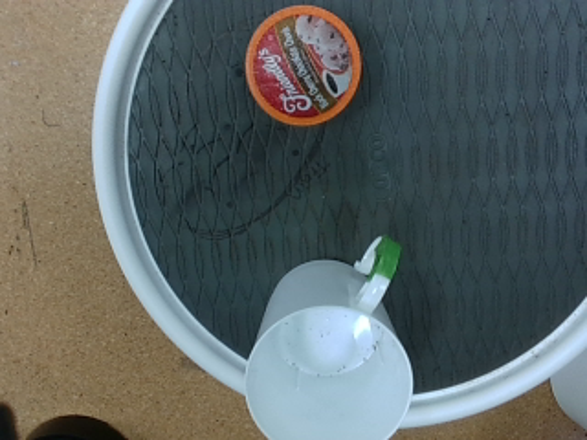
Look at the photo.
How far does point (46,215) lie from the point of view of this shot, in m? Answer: 0.496
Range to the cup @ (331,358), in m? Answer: 0.315
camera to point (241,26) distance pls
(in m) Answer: 0.286
